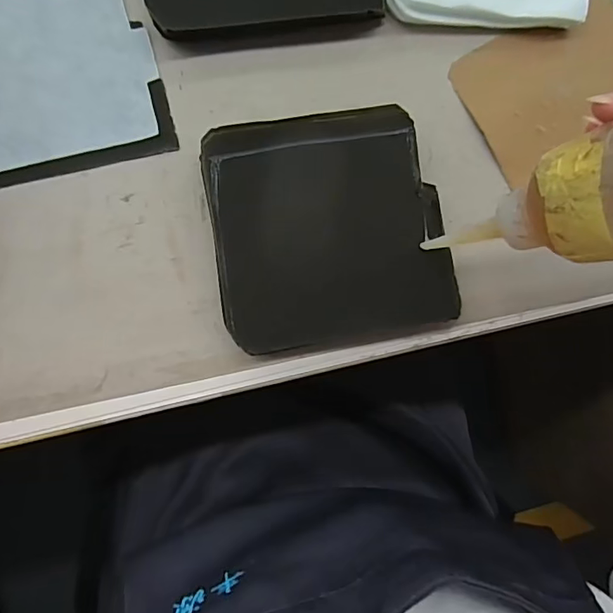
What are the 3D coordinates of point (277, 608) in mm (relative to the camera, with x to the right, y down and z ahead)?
(-14, 144, 243)

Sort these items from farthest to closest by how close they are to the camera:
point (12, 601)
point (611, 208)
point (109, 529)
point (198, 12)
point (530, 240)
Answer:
point (12, 601)
point (109, 529)
point (198, 12)
point (530, 240)
point (611, 208)

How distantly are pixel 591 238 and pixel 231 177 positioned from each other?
187 mm

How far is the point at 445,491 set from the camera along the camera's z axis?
39.9 centimetres

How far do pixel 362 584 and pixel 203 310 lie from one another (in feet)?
0.557

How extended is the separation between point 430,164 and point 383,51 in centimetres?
7.8

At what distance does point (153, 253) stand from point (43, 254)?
0.062 metres

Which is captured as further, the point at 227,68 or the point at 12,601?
the point at 12,601

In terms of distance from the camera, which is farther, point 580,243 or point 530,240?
point 530,240

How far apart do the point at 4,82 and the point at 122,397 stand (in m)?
0.195

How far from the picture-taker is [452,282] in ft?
0.968

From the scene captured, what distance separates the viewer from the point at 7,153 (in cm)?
28.4

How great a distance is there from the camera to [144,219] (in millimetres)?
294

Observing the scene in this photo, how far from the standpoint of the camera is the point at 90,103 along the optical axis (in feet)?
0.943

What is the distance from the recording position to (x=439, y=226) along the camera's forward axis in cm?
29.3

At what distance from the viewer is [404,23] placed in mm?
299

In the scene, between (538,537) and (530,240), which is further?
(538,537)

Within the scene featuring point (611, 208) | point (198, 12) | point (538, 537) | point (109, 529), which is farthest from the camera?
point (109, 529)

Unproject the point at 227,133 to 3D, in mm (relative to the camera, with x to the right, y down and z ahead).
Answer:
(-46, -102, 282)

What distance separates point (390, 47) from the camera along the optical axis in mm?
302

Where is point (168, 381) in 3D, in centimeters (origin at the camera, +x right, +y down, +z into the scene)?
(-8.3, 4.4, 29.9)

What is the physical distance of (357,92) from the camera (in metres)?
0.303

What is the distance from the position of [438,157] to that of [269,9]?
136 millimetres
